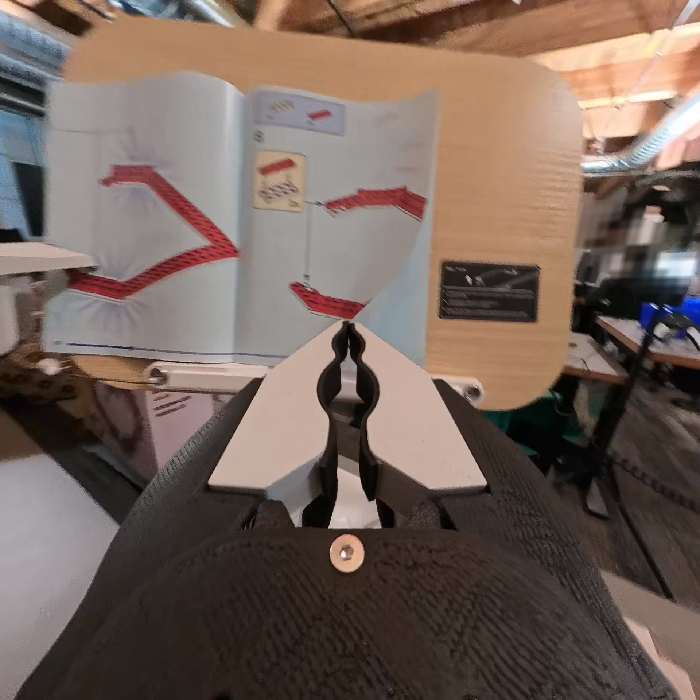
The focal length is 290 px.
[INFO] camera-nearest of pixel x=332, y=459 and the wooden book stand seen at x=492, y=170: pixel x=332, y=459
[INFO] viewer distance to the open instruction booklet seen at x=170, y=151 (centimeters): 18
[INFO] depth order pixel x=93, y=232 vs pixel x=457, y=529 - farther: pixel x=93, y=232
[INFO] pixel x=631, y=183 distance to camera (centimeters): 118
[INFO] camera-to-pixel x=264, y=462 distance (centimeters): 7
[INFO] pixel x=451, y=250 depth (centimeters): 19
